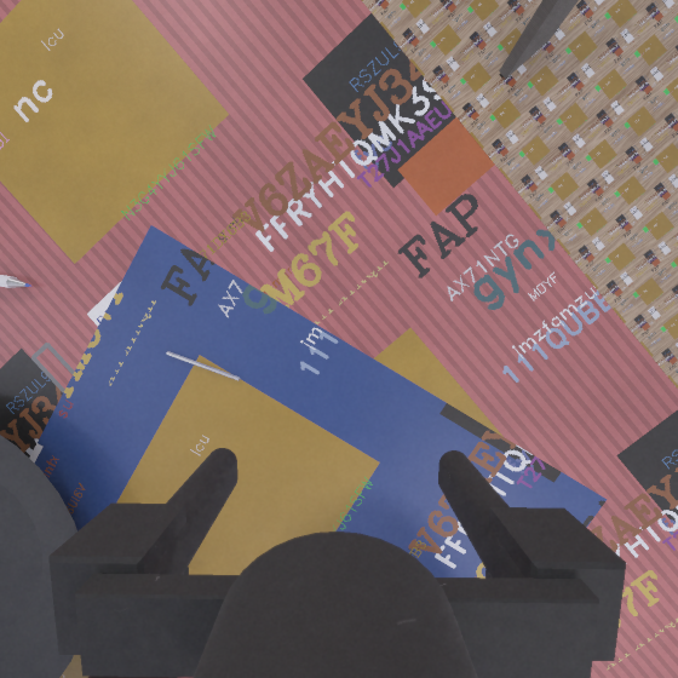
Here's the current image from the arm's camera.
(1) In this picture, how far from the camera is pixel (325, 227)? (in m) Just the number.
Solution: 0.206
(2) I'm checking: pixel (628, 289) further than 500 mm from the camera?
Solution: yep
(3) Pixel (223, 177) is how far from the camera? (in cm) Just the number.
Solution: 20.6
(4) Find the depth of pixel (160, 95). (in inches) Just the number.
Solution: 8.0
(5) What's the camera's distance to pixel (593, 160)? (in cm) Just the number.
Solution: 100.8
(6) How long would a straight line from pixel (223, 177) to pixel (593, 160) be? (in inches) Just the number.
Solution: 54.1
